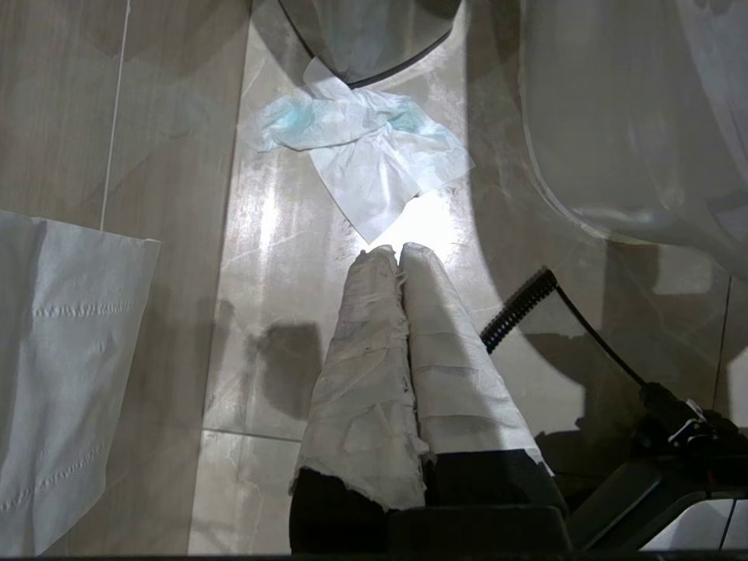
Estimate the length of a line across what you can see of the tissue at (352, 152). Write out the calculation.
Physical size ≈ 14.1 cm
Edge pixels: (325, 186), (400, 95)
Apparent size = √((400 - 325)² + (186 - 95)²) = 118 px
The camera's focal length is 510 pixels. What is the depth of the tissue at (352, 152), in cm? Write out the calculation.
Distance from the camera = focal length · physical size / apparent size = 510 · 14.1 / 118 = 60.9 cm
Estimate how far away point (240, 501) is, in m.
0.610
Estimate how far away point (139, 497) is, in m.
0.451
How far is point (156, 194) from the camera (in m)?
0.415
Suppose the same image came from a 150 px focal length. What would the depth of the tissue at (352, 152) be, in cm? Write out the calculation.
Distance from the camera = focal length · physical size / apparent size = 150 · 14.1 / 118 = 17.9 cm
